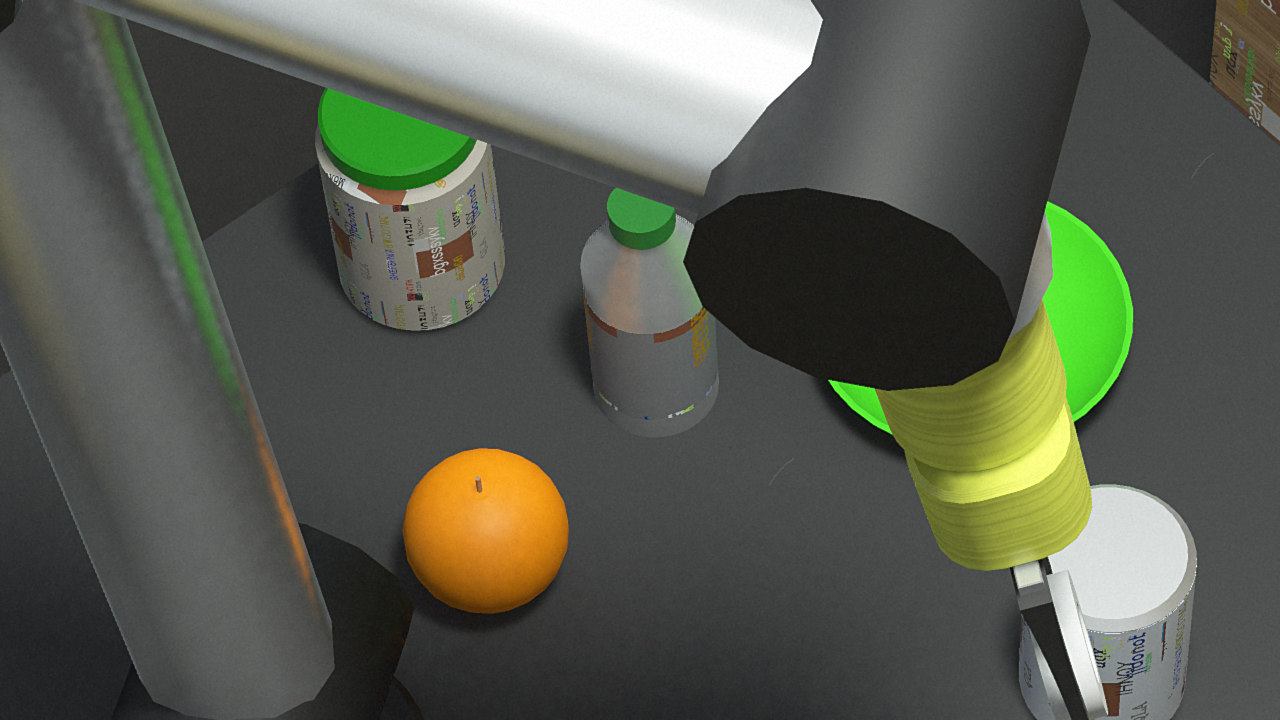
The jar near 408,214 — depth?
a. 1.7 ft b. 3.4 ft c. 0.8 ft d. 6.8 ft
d
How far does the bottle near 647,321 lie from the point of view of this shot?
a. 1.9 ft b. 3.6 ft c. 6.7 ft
c
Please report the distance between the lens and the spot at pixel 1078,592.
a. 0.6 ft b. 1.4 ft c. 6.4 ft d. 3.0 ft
c
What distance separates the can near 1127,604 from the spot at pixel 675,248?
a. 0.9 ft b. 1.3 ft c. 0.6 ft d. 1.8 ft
a
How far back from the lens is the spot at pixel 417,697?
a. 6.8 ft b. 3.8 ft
a
